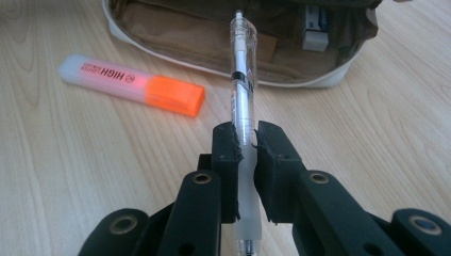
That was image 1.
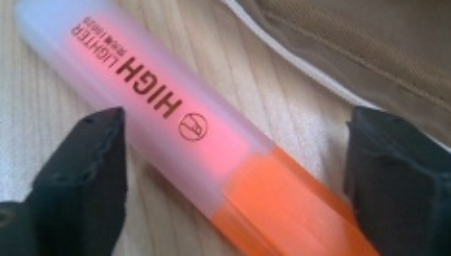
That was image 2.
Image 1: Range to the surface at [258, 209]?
8.5 cm
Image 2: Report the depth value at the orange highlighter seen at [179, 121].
10.2 cm
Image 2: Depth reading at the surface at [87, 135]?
7.8 cm
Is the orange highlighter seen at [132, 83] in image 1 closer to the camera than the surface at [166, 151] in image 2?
no
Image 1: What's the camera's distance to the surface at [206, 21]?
20.3 cm
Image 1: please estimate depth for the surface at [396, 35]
20.0 cm
